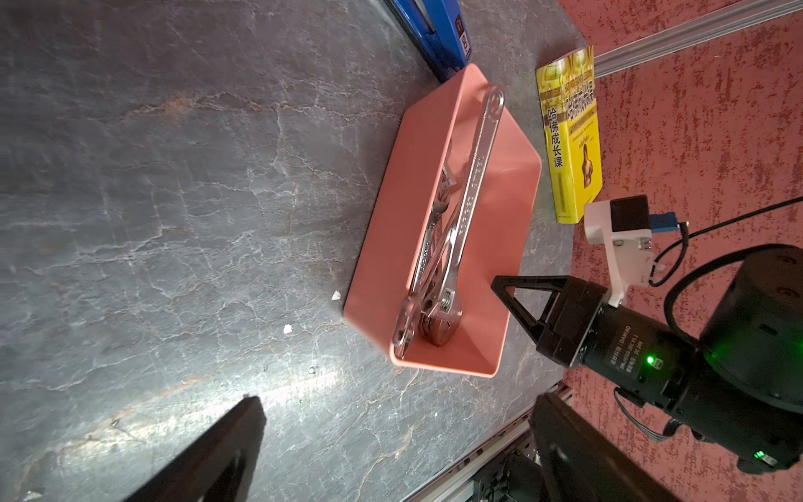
(1) Does the salmon-pink storage box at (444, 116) sit on the left-hand side of the gripper in this picture?
Solution: no
(2) Question for the scene: gripper goes 20 centimetres ahead in its facing direction — is the blue stapler still beyond it?
Solution: yes
(3) Compute the depth of the salmon-pink storage box in camera coordinates. Use cm. Just the number.
Solution: 22.6
(4) What's the lateral misalignment of the blue stapler relative to the jaws (cm)? Just the number. Count right as positive.
Solution: 3.2
